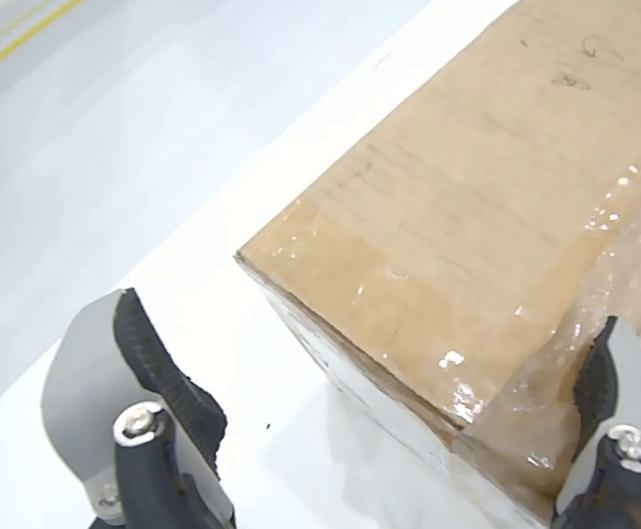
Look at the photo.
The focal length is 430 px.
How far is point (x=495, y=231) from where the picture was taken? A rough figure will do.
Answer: approximately 12 cm
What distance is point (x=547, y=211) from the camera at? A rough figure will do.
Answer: approximately 12 cm
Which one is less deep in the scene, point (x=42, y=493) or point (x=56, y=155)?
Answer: point (x=42, y=493)
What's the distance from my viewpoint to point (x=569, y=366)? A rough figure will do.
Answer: approximately 10 cm
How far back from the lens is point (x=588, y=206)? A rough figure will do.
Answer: approximately 12 cm
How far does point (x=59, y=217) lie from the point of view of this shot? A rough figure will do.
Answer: approximately 148 cm
